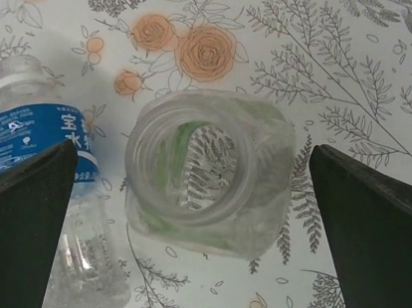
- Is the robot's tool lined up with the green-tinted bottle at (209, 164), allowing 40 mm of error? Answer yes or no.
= no
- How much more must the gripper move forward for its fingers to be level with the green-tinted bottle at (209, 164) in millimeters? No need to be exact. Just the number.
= 48
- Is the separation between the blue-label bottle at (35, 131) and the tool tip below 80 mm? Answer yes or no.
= no
